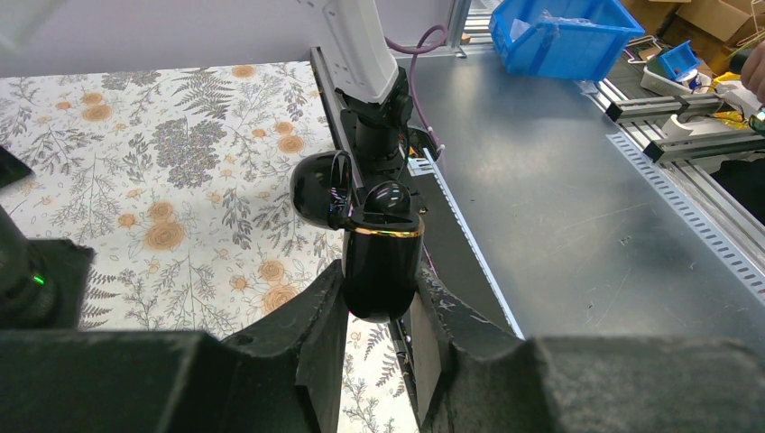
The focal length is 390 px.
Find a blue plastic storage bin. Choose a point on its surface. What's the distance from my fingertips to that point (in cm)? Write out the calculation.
Where the fingertips would meet: pixel (378, 269), depth ≈ 14.9 cm
Blue plastic storage bin: pixel (569, 49), depth ≈ 72.5 cm
Forward = object depth - fingertip depth = 72.5 - 14.9 = 57.6 cm
Right of the fingertips ≈ 35.2 cm
Down from the fingertips ≈ -34.2 cm
Distance = sqrt(forward^2 + right^2 + down^2) = sqrt(57.6^2 + 35.2^2 + (-34.2)^2) = 75.7 cm
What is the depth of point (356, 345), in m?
0.41
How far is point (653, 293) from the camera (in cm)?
48.7
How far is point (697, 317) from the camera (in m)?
0.47
